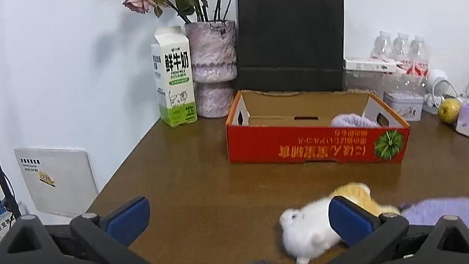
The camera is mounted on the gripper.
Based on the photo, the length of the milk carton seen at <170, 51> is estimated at 23.4 cm.
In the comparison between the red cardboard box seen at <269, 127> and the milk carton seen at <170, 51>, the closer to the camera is the red cardboard box.
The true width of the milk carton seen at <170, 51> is 8.7 cm.
